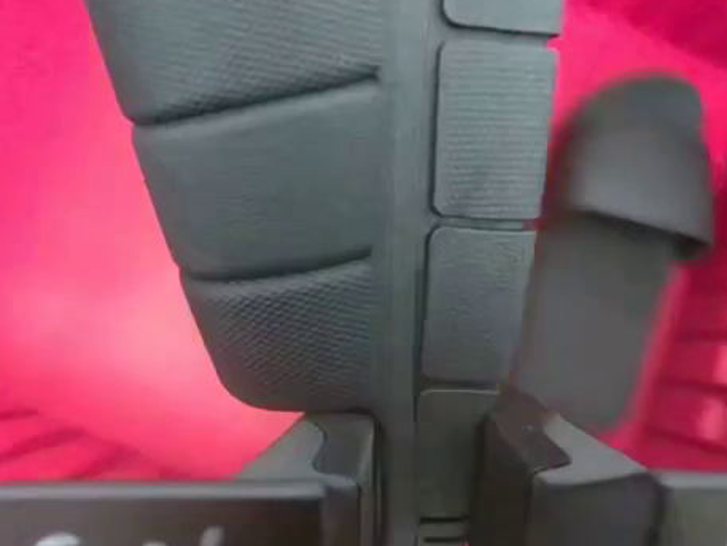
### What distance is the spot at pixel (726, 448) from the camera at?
Roughly 25.9 centimetres from the viewpoint.

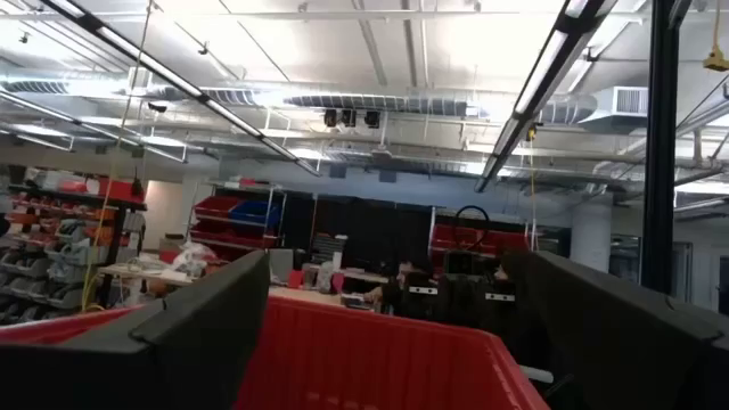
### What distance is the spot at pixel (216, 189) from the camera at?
Roughly 552.4 centimetres from the viewpoint.

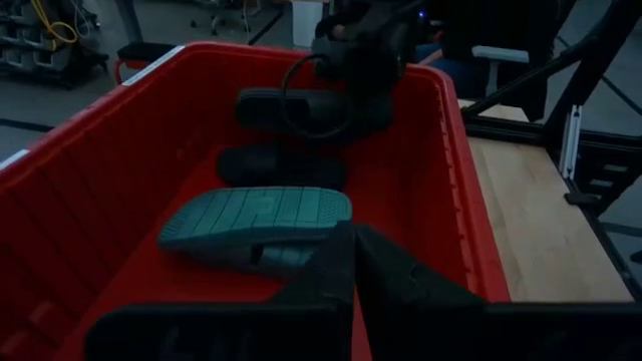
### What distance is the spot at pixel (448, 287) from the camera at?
Roughly 6.3 centimetres from the viewpoint.

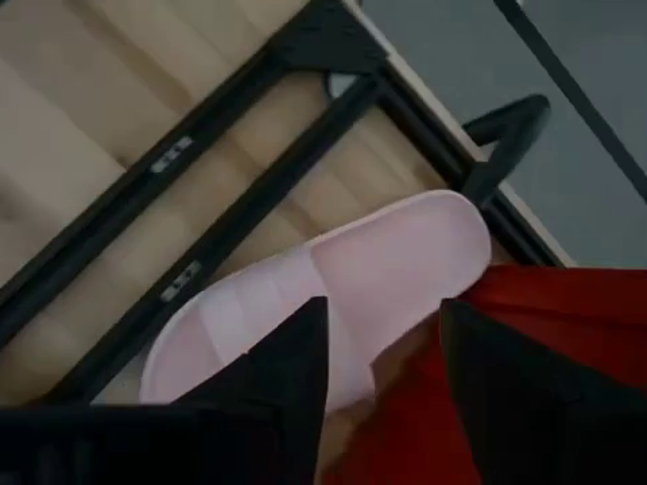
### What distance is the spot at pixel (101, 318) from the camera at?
Roughly 26.3 centimetres from the viewpoint.

